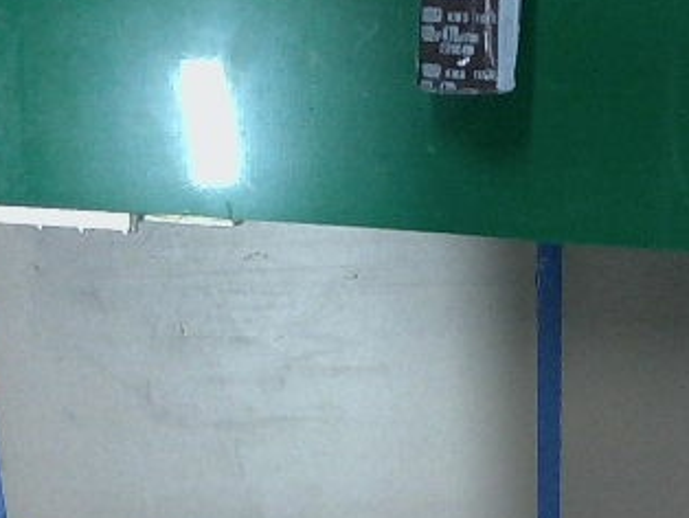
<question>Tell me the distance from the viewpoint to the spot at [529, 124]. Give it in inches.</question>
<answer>12.6 in.</answer>
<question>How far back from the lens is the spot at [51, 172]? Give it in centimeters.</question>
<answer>34.0 cm.</answer>
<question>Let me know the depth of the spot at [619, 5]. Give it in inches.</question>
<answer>12.1 in.</answer>
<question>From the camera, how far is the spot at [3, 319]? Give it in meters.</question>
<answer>0.439 m.</answer>
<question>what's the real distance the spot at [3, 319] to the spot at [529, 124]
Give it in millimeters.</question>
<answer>242 mm.</answer>
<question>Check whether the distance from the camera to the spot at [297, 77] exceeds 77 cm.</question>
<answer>No.</answer>
